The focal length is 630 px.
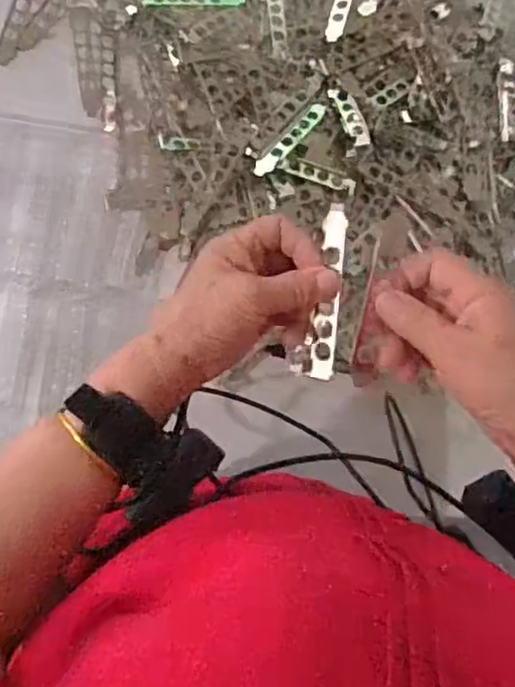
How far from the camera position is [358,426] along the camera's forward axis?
0.671 m

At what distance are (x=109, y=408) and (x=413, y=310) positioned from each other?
0.198 m

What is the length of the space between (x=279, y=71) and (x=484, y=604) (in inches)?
22.10

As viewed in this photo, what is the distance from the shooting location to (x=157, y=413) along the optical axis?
0.396 meters

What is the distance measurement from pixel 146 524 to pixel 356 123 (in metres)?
0.486

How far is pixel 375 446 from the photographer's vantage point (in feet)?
2.219

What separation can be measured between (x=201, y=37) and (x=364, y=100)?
0.631ft

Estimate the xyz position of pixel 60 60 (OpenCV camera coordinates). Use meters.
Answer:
(-0.213, -0.307, 0.652)

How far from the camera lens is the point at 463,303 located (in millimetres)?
398

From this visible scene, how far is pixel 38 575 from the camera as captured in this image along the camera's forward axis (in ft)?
1.156

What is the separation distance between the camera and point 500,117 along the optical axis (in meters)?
0.728

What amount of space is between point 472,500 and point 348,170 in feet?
1.244

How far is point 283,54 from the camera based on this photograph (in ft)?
2.240

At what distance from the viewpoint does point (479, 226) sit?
72.5 cm

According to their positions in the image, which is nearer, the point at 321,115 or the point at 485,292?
the point at 485,292

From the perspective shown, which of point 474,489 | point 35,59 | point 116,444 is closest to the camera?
point 116,444

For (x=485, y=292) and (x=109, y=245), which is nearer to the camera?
(x=485, y=292)

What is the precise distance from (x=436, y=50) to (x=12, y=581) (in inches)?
26.90

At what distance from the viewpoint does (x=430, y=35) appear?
2.357ft

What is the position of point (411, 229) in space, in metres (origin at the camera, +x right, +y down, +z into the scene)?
(0.166, -0.125, 0.696)

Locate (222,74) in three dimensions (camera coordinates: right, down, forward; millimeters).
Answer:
(-38, -292, 668)

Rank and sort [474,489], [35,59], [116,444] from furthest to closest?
[35,59] → [474,489] → [116,444]

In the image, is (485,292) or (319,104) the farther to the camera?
(319,104)
